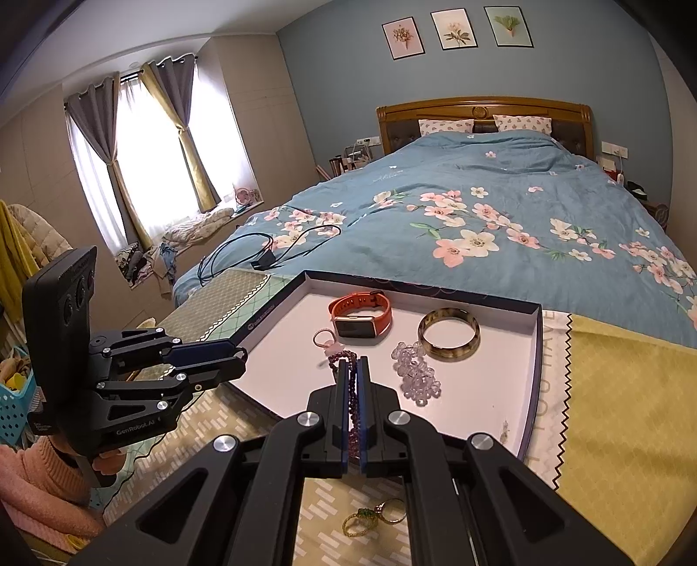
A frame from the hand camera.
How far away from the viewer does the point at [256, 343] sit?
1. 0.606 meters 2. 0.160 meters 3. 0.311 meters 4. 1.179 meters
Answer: 3
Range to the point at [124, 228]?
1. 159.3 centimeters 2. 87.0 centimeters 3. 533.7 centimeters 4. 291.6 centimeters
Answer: 1
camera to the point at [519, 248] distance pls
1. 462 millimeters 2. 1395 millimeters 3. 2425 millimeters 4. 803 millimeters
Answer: 1
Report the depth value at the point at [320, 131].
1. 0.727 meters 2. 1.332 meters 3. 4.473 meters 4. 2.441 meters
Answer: 4
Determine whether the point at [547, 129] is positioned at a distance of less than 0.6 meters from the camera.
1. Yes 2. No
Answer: 2
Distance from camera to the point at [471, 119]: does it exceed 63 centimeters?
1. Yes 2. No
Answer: 1
